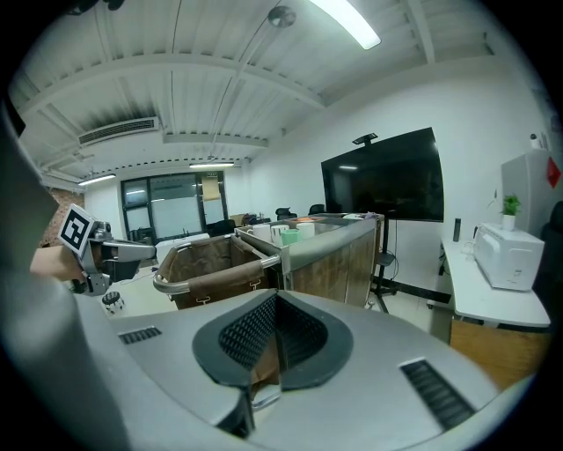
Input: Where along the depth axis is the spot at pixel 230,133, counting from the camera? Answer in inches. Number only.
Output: 95
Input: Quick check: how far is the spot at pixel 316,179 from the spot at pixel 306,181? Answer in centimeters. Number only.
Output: 22
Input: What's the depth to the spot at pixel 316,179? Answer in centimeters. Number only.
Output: 208
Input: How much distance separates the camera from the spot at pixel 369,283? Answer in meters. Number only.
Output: 0.79
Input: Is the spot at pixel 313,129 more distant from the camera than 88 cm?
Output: Yes.
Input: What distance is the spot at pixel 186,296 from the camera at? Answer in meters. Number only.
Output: 0.24
